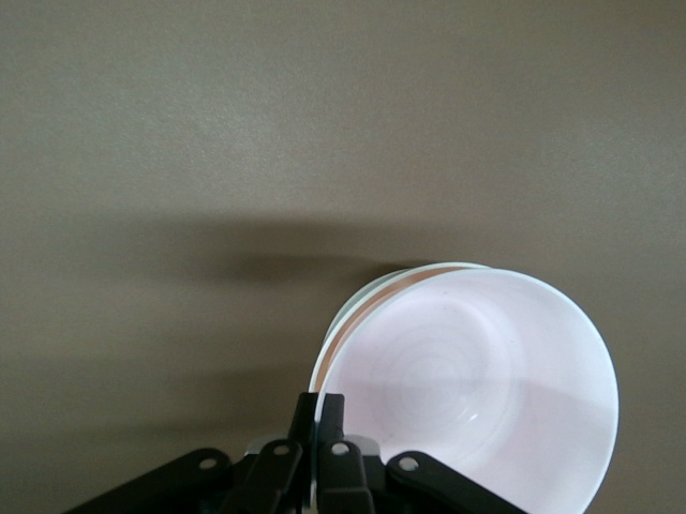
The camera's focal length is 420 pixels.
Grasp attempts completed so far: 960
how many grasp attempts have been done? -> 960 grasp attempts
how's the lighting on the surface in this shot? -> fairly dim, with soft shadows
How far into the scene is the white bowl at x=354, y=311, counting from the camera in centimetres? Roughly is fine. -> 17 centimetres
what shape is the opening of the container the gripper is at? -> round
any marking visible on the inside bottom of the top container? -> Yes, there are faint concentric rings on the inside bottom.
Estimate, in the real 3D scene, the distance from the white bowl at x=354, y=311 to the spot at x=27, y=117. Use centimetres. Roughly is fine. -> 16 centimetres
